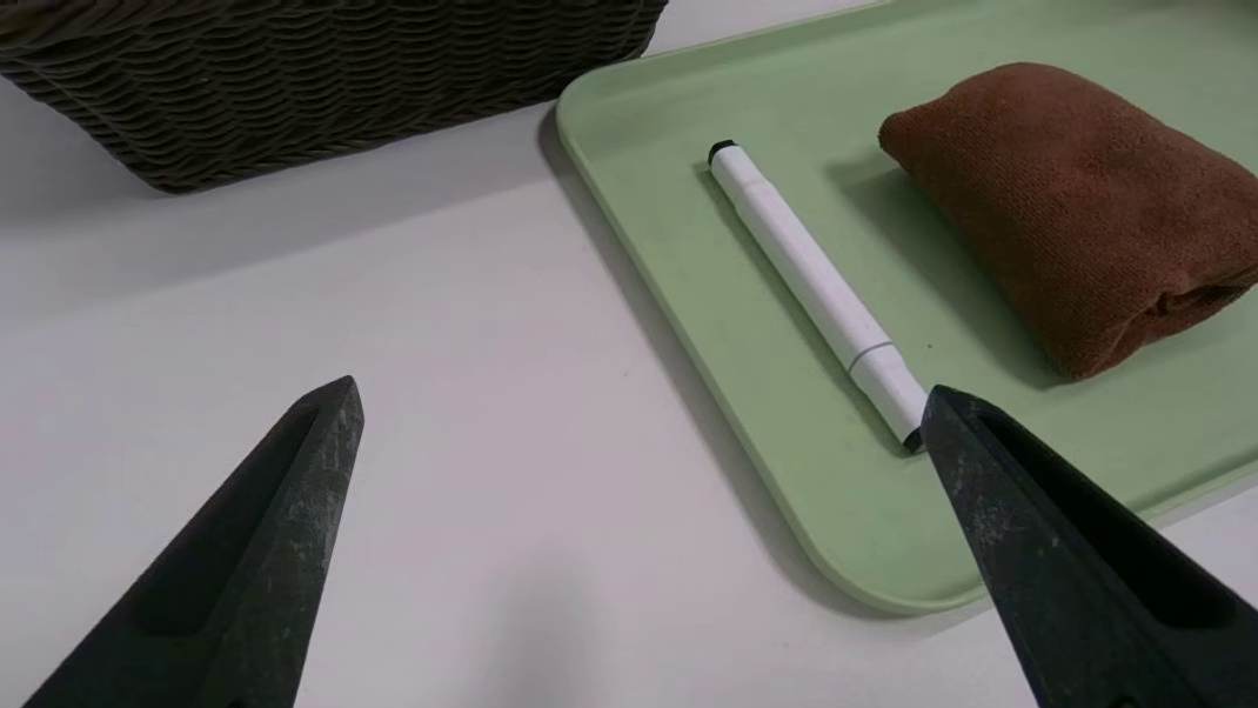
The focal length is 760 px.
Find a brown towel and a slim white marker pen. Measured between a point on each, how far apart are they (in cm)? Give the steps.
Brown towel: at (1123, 227), depth ~ 24.3 cm
Slim white marker pen: at (861, 345), depth ~ 25.8 cm
Offset across the image ~ 8.8 cm
Depth offset = 25.8 - 24.3 = 1.5 cm
Total distance = sqrt(offset across the image**2 + depth offset**2) = sqrt(8.8**2 + 1.5**2) = 8.9 cm
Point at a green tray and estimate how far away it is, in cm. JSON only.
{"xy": [1217, 401], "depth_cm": 26.5}
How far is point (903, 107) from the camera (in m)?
0.346
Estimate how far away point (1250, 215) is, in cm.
24.0
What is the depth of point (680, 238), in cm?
30.2
